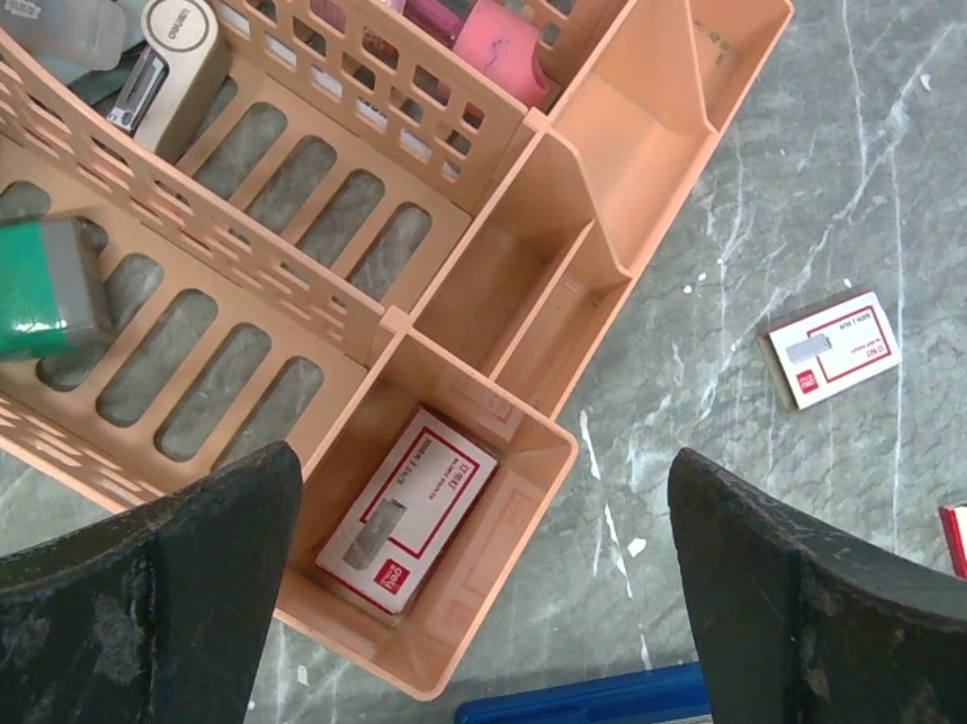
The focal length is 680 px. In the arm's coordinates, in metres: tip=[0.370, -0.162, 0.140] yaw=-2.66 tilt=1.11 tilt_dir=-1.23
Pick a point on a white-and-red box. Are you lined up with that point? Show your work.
White-and-red box: pixel (387, 539)
Spot straight below the gripper: (414, 483)
Error right in the image ≈ -0.009 m
Error up in the image ≈ -0.021 m
Image right, in the arm's axes = (cos(yaw), sin(yaw)) = (cos(-2.66), sin(-2.66)) = (-0.886, -0.463)
Image up, in the arm's axes = (-sin(yaw), cos(yaw)) = (0.463, -0.886)
Move = error right × image right + error up × image up = -0.009 × (-0.886, -0.463) + (-0.021) × (0.463, -0.886) = (-0.002, 0.023) m
New position = tip + move = (0.370, -0.162) + (-0.002, 0.023) = (0.368, -0.139) m
Length of the move = √((-0.002)² + 0.023²) = 0.023 m
Lined up (within 0.02 m)? 0.023 ≥ 0.02, so no
